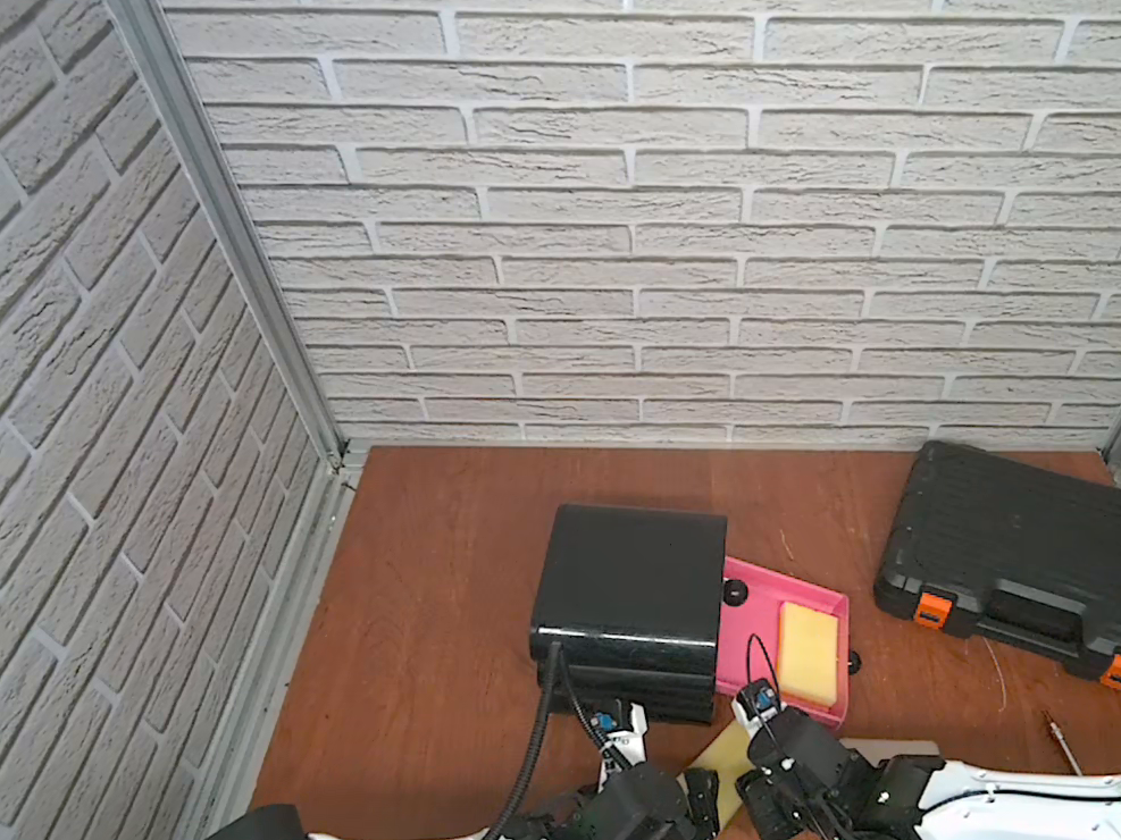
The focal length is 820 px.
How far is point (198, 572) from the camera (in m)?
0.934
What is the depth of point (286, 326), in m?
1.083
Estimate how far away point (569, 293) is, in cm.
107.9
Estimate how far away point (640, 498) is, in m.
1.189
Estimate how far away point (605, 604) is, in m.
0.836
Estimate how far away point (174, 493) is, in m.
0.886
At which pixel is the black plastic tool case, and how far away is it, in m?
(1097, 578), 1.000 m
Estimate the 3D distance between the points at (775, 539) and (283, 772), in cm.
66.3
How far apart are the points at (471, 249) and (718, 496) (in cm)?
46.5
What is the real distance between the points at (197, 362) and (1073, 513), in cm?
107.8
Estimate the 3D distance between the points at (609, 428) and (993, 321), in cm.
56.4
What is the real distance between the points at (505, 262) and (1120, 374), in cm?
86.9
